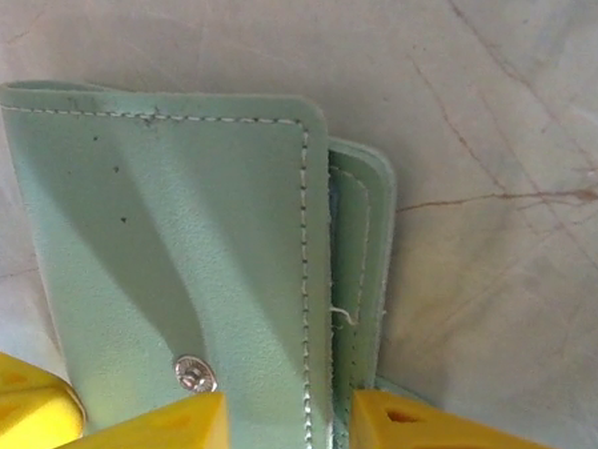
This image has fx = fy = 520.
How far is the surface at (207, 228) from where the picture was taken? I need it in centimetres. 8.5
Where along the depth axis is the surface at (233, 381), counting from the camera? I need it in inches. 3.8
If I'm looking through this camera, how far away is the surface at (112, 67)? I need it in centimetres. 10.2
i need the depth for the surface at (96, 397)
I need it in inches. 4.8
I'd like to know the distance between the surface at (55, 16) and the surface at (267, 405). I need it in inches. 3.5
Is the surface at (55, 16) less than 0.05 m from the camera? No
